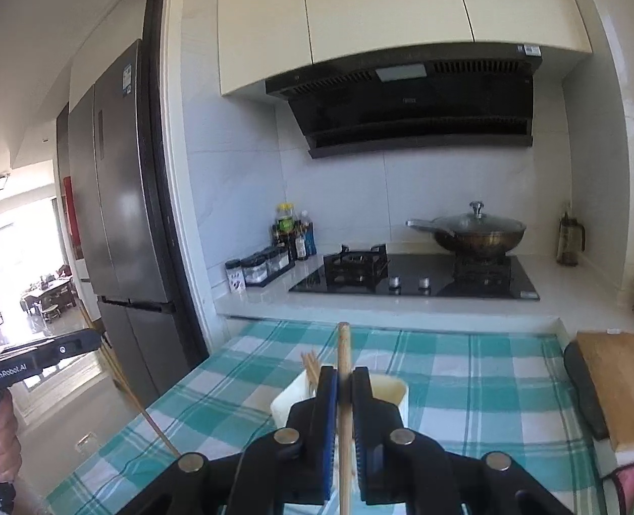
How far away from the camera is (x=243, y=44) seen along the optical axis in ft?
3.048

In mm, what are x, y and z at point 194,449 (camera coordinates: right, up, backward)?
(-226, -330, -441)

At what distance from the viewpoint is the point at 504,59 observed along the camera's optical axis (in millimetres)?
644

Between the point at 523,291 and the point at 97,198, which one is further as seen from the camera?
the point at 97,198

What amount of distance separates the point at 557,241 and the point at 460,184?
469 mm

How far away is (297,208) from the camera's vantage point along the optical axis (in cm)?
144.4

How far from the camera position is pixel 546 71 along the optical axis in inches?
29.33

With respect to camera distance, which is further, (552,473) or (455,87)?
(455,87)

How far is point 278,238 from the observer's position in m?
1.323

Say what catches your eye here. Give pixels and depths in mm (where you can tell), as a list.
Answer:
- light wooden chopstick (343,347)
- gas stove (417,276)
- cream holder (387,389): 395 mm
- fridge (119,205): 1057 mm
- lidded wok (478,234): 769 mm

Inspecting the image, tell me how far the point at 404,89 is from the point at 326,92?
0.275 m

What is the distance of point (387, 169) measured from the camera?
48.27 inches

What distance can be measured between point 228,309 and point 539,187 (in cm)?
125.0

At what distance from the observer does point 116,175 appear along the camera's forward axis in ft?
3.364

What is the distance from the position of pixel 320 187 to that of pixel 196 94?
0.683 metres

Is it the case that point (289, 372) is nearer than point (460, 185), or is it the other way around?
point (289, 372)

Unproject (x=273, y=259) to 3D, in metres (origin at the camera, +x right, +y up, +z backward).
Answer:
(-0.165, -0.005, -1.179)

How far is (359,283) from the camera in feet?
3.171
